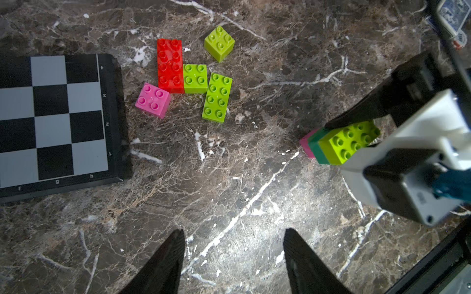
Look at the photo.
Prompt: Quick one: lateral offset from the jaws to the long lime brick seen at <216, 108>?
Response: 0.021 m to the left.

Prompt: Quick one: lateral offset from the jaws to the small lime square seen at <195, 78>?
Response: 0.049 m to the left.

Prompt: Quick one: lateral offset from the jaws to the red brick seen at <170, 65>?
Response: 0.080 m to the left.

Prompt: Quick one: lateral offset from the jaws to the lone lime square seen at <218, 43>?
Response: 0.017 m to the left.

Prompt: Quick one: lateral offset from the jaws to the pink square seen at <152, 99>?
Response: 0.100 m to the left.

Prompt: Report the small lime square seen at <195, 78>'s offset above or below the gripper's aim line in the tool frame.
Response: 0.060 m up.

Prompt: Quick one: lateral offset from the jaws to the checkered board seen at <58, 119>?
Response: 0.187 m to the left.

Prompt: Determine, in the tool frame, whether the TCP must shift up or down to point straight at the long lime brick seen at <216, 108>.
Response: Up.

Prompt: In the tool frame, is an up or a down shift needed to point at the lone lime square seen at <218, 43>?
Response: Up.

